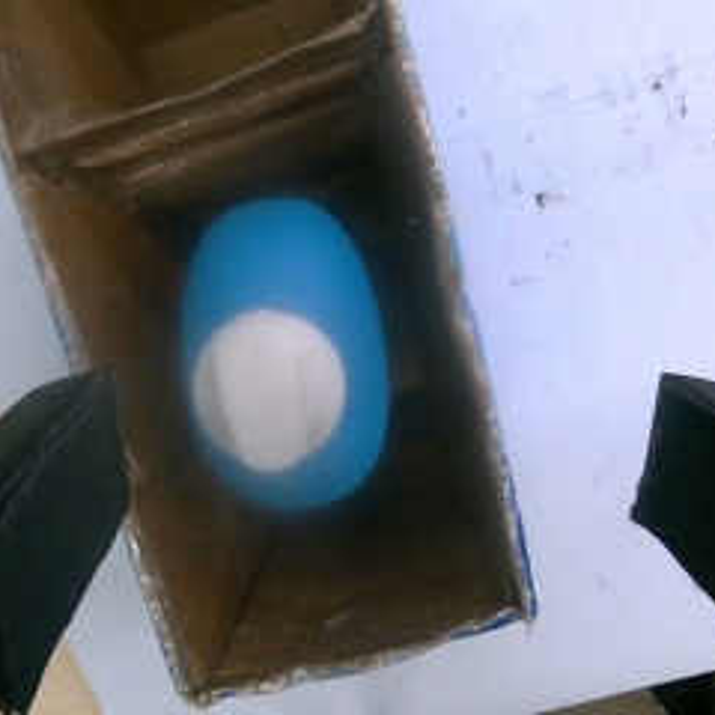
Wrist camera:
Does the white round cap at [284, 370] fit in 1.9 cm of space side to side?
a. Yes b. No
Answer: b
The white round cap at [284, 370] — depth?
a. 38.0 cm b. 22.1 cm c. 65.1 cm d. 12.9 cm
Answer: d
